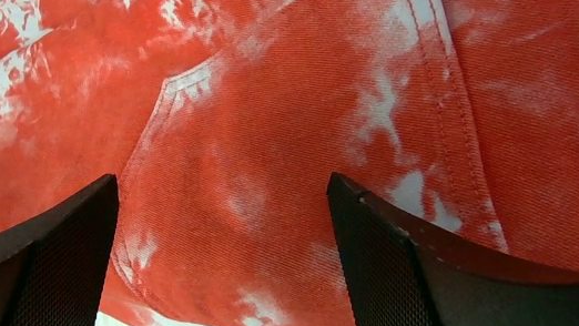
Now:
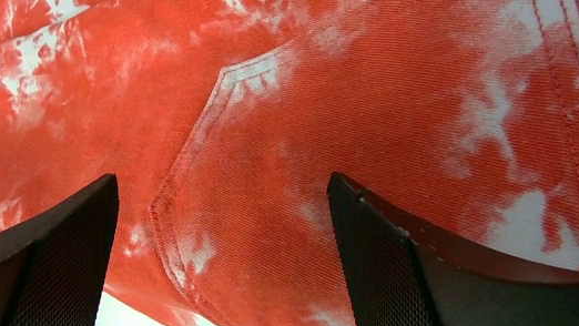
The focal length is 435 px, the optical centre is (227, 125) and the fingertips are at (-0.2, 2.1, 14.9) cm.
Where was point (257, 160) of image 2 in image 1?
[193, 161]
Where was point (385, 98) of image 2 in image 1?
[295, 96]
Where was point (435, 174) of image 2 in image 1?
[339, 163]
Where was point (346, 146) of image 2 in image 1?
[263, 142]
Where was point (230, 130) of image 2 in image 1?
[171, 135]
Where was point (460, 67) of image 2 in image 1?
[355, 65]
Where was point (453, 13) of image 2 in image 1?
[348, 18]
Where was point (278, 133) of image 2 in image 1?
[211, 135]
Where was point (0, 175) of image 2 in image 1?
out of view
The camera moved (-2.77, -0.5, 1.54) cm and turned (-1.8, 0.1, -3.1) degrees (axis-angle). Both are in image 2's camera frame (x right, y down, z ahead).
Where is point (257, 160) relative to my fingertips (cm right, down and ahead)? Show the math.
In image 1: (193, 161)
Lens distortion: small
Corrected for the turn = (193, 161) rotated by (1.8, -0.1, 3.1) degrees = (191, 145)
Parallax in x = 191 − 257 = -66 px
Pixels from centre = 191 − 227 = -36 px
Depth = (focal length × move right − pixels from centre × move ahead) ÷ parallax = (435 × (-2.77) − (-36) × 1.54) ÷ (-66) = (-1204.95 − (-55.44)) ÷ (-66) = -1149.51 ÷ (-66) = 17.4 cm
Right of the camera = (x − centre x) × depth ÷ focal length = (257 − 227) × 17.4 ÷ 435 = 1.2 cm
Down from the camera = (y − centre y) × depth ÷ focal length = (160 − 125) × 17.4 ÷ 435 = 1.4 cm
Offset = (right, down, depth) − fingertips = (1.2, 1.4, 17.4) − (-0.2, 2.1, 14.9) = (1.4, -0.7, 2.5) cm
Between the fingers? no
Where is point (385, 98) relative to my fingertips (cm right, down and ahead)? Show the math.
In image 1: (295, 96)
Lens distortion: small
Corrected for the turn = (295, 96) rotated by (1.8, -0.1, 3.1) degrees = (296, 86)
Parallax in x = 296 − 385 = -89 px
Pixels from centre = 296 − 227 = 69 px
Depth = (focal length × move right − pixels from centre × move ahead) ÷ parallax = (435 × (-2.77) − 69 × 1.54) ÷ (-89) = (-1204.95 − 106.26) ÷ (-89) = -1311.21 ÷ (-89) = 14.7 cm
Right of the camera = (x − centre x) × depth ÷ focal length = (385 − 227) × 14.7 ÷ 435 = 5.3 cm
Down from the camera = (y − centre y) × depth ÷ focal length = (98 − 125) × 14.7 ÷ 435 = -0.9 cm
Offset = (right, down, depth) − fingertips = (5.3, -0.9, 14.7) − (-0.2, 2.1, 14.9) = (5.5, -3.0, -0.2) cm
Between the fingers? no
